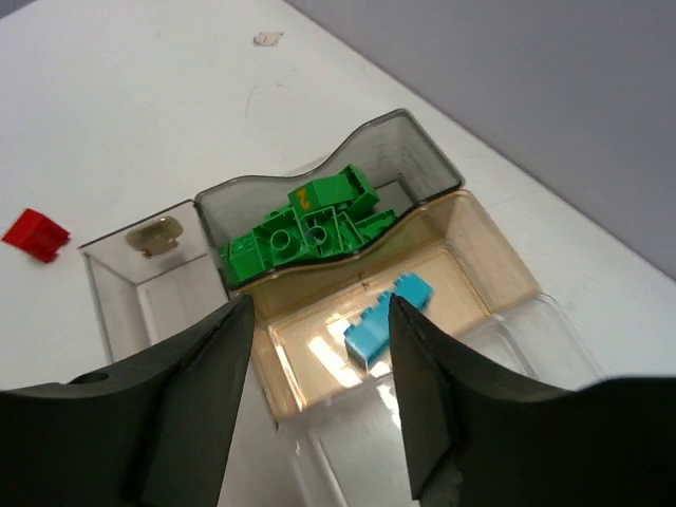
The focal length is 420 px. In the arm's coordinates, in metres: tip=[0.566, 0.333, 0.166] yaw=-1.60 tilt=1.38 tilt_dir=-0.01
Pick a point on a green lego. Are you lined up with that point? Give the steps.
Green lego: pixel (332, 190)
Going straight down, the gripper lands at: (343, 385)
Error right in the image ≈ -0.004 m
Error up in the image ≈ 0.119 m
Image right, in the arm's axes = (cos(yaw), sin(yaw)) = (cos(-1.60), sin(-1.60)) = (-0.029, -1.000)
Image up, in the arm's axes = (-sin(yaw), cos(yaw)) = (1.000, -0.029)
Move = error right × image right + error up × image up = -0.004 × (-0.029, -1.000) + 0.119 × (1.000, -0.029) = (0.119, 0.001) m
Goal = tip + move = (0.566, 0.333) + (0.119, 0.001) = (0.685, 0.334) m
Length of the move = √(0.119² + 0.001²) = 0.119 m
Lined up (within 0.02 m)? 0.119 ≥ 0.02, so no
